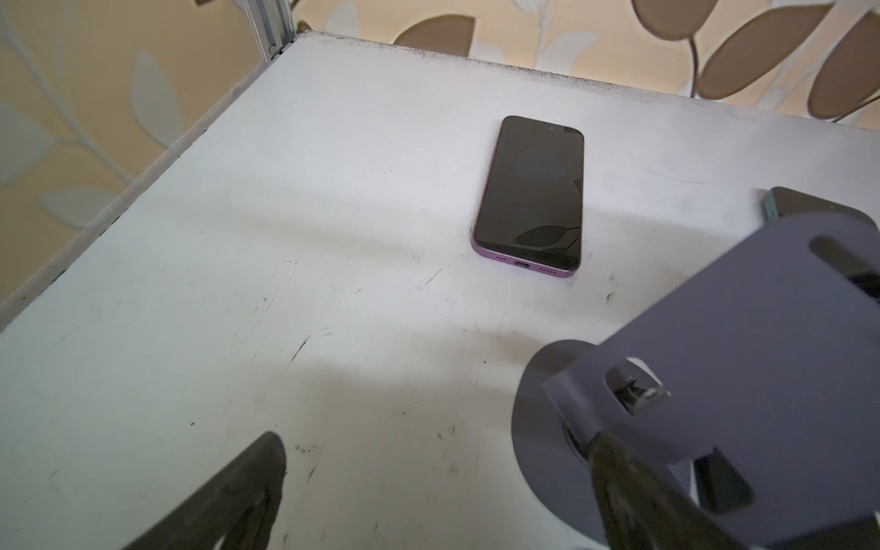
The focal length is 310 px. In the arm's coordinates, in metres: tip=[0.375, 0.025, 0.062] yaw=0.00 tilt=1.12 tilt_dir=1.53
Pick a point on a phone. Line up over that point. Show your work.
Phone: pixel (527, 228)
Spot straight below the gripper: (428, 469)
Offset right in the image ~ 0.062 m
Offset up in the image ~ 0.129 m
Image right, in the arm's axes = (cos(yaw), sin(yaw)) = (cos(0.00), sin(0.00)) = (1.000, 0.000)
Image up, in the arm's axes = (-sin(yaw), cos(yaw)) = (0.000, 1.000)
Move = offset right * image right + offset up * image up = 0.062 * (1.000, 0.000) + 0.129 * (0.000, 1.000) = (0.062, 0.129) m
New position = tip + move = (0.375, 0.025) + (0.062, 0.129) = (0.437, 0.154) m
Length of the move = sqrt(0.062**2 + 0.129**2) = 0.143 m
Lined up already (within 0.02 m)? 0.143 >= 0.02, so no
